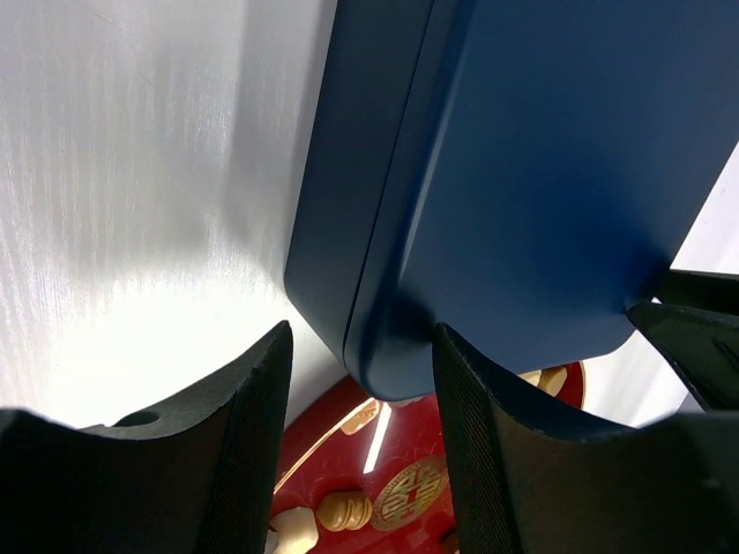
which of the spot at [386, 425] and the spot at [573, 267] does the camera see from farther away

Of the spot at [386, 425] and the spot at [573, 267], the one with the larger depth is the spot at [386, 425].

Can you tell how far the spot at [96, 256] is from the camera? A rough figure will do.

The distance between the lens and the spot at [96, 256] is 144 millimeters.

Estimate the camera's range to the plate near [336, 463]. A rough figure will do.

Along the camera's viewing axis, the plate near [336, 463] is 254 millimeters out.

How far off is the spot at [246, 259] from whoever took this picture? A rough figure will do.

Measured from the camera, the spot at [246, 259] is 173 millimeters away.

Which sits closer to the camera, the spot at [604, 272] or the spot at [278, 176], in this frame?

Looking at the spot at [604, 272] and the spot at [278, 176], what sits nearer the lens is the spot at [278, 176].

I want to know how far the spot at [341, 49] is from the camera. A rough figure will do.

In this image, the depth of the spot at [341, 49] is roughly 146 millimeters.

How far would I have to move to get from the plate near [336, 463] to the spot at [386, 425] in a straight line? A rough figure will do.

A string stretched from the plate near [336, 463] to the spot at [386, 425] would measure 35 millimeters.

